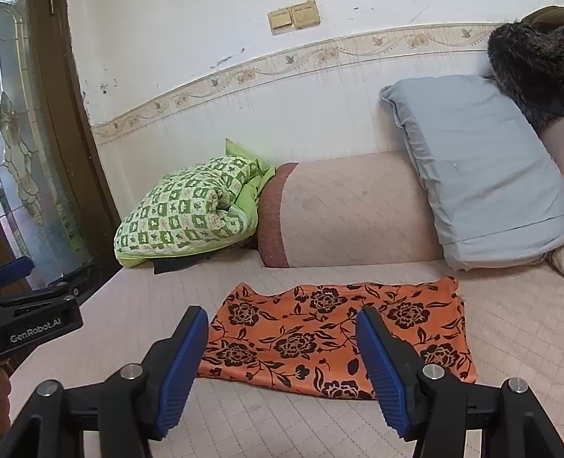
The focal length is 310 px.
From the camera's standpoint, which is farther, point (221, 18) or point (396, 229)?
point (221, 18)

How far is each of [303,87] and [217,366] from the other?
87.4 centimetres

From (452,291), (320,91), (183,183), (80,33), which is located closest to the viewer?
(452,291)

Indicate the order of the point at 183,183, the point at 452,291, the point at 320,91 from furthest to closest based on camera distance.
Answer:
the point at 320,91 > the point at 183,183 > the point at 452,291

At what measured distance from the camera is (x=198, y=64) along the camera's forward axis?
1028mm

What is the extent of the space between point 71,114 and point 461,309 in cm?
160.3

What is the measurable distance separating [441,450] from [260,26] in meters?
1.145

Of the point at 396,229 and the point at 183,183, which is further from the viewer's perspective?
the point at 183,183

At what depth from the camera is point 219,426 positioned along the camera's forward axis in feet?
1.281

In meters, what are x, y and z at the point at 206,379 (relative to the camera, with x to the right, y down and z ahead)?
(-0.135, 0.271, 0.494)

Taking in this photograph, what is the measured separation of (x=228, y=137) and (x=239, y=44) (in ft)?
1.186

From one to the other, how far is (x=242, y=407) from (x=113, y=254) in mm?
1226

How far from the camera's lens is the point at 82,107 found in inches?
45.36

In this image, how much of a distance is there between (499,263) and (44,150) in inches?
62.84

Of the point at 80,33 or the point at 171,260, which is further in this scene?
the point at 80,33

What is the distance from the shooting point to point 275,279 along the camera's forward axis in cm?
78.0

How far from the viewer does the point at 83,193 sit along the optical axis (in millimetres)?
1204

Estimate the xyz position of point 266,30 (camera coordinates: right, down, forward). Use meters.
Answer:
(-0.051, -0.687, 0.901)

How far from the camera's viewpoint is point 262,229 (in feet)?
2.824

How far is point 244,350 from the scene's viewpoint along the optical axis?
1.675 feet

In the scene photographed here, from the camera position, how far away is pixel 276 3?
84.6 centimetres

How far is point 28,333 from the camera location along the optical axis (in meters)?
0.124

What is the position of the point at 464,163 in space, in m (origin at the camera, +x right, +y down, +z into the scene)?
(0.400, -0.143, 0.578)
